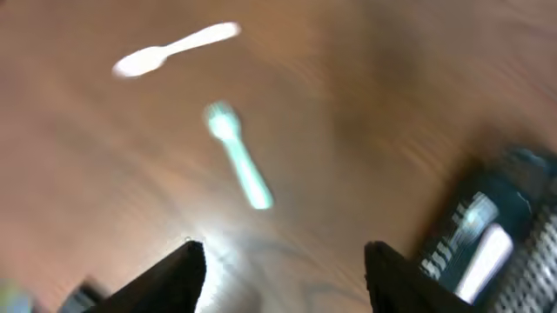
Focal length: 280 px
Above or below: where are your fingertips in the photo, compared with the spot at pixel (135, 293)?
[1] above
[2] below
1
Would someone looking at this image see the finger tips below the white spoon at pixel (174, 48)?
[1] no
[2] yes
2
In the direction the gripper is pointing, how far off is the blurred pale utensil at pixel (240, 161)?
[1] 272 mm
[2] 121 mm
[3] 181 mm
1
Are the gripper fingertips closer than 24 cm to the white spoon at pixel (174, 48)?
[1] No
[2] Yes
1
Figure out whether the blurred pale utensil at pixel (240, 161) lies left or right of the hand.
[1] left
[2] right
1
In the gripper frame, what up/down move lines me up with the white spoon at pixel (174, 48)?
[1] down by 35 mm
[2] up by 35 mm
2
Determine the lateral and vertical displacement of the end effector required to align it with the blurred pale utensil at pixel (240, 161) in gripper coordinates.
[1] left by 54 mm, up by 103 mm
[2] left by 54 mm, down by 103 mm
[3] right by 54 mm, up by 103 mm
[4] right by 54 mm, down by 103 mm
2
